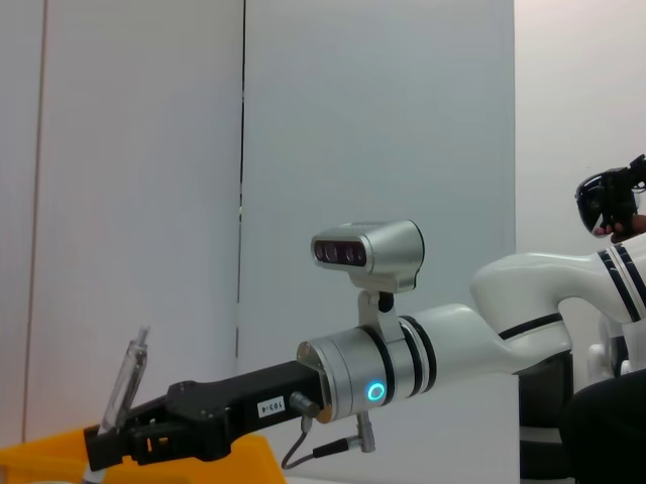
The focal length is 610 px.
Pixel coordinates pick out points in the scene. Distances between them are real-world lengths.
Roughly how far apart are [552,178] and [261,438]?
246.1 centimetres

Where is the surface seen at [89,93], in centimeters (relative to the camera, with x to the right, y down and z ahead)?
(-23.0, -15.3, 63.0)

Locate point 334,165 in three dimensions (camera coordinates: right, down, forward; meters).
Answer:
(0.028, -0.115, 0.898)

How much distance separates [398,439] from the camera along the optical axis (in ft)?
2.75

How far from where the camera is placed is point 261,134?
0.94 metres

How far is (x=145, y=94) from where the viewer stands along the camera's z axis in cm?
71.9

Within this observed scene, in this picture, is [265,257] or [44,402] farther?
[265,257]

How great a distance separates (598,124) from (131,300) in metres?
2.53

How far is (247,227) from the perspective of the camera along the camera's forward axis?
3.060 feet

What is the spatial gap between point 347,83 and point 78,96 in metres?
0.41

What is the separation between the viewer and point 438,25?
2.843 feet

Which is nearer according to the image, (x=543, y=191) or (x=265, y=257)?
(x=265, y=257)

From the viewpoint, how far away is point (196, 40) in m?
0.83

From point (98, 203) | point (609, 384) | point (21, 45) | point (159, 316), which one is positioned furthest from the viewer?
point (609, 384)

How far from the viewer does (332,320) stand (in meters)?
0.88

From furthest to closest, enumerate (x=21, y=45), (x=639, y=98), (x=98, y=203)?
(x=639, y=98) > (x=98, y=203) > (x=21, y=45)

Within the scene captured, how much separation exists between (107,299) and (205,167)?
0.26 m

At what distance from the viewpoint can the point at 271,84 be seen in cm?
94.0

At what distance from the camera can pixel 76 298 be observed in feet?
1.99

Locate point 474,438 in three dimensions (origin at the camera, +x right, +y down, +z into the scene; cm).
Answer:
(20.7, 25.3, 80.7)

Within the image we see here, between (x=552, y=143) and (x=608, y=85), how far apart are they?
0.34m

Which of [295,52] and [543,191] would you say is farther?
[543,191]

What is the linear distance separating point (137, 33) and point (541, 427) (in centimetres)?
244.9
